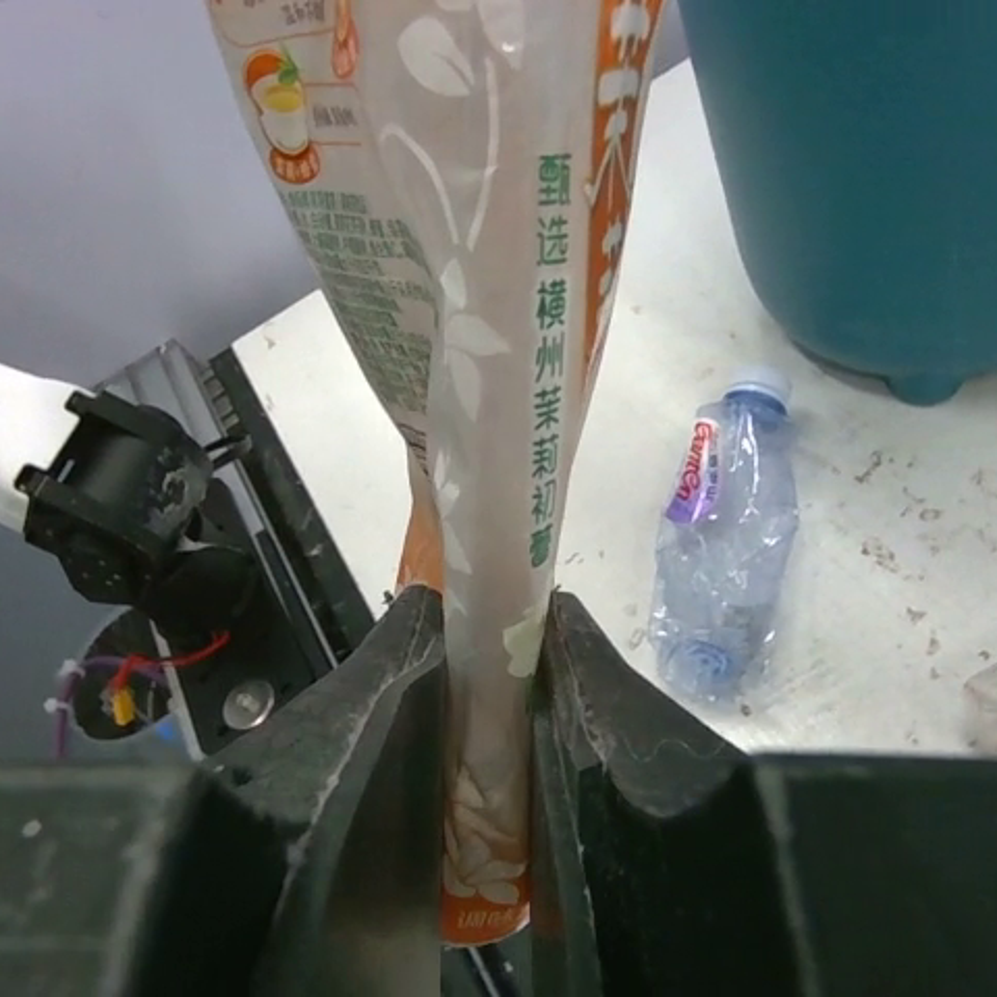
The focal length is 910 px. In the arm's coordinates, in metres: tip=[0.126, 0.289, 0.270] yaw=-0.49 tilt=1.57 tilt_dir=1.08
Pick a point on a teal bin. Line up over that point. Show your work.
Teal bin: pixel (950, 140)
Going straight down, the gripper lands at: (724, 969)
Gap right in the image ≈ 0.148 m
Gap up in the image ≈ 0.240 m
Image right, in the arm's axes = (cos(yaw), sin(yaw)) = (cos(-0.49), sin(-0.49)) = (0.882, -0.471)
Image up, in the arm's axes = (-sin(yaw), cos(yaw)) = (0.471, 0.882)
Move = gap right · image right + gap up · image up = 0.148 · (0.882, -0.471) + 0.240 · (0.471, 0.882) = (0.244, 0.142) m
Target = tip + move = (0.126, 0.289) + (0.244, 0.142) = (0.370, 0.431) m
Distance to move = √(0.244² + 0.142²) = 0.282 m
Lined up before moving (within 0.02 m)? 0.282 ≥ 0.02, so no
